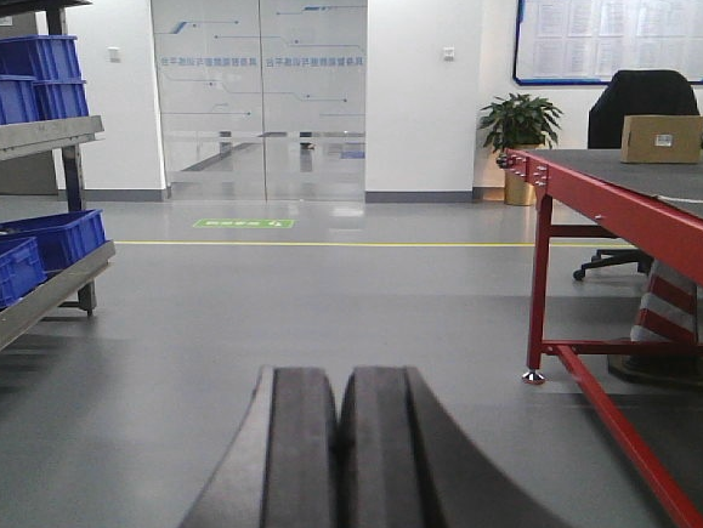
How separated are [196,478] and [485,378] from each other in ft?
3.408

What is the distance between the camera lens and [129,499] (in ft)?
4.924

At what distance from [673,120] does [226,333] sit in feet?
5.841

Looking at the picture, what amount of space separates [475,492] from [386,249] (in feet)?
11.943

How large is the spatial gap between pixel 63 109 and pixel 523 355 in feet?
6.322

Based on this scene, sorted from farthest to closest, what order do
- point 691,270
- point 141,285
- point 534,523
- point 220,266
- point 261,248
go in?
point 261,248 → point 220,266 → point 141,285 → point 691,270 → point 534,523

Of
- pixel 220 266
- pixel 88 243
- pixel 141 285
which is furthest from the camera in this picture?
pixel 220 266

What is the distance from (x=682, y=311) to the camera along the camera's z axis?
2.089 meters

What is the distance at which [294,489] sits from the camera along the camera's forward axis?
84 mm

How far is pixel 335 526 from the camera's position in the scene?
7.9 cm

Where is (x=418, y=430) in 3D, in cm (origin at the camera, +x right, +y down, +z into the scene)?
(1.0, 2.6, 9.4)

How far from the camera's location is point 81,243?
7.501ft

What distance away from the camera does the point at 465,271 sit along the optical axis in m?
3.307

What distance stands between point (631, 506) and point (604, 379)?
2.230 ft

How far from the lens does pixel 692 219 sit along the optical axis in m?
1.088

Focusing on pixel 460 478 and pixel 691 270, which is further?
pixel 691 270

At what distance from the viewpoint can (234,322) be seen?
2.596 m

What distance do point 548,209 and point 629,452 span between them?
0.797 m

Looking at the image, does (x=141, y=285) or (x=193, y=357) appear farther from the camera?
(x=141, y=285)

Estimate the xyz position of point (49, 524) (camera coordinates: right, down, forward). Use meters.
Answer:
(-0.708, 0.612, 1.416)

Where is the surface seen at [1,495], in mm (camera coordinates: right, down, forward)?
(-878, 583, 1512)

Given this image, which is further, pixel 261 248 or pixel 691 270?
pixel 261 248

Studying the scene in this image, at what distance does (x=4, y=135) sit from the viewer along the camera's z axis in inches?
67.95
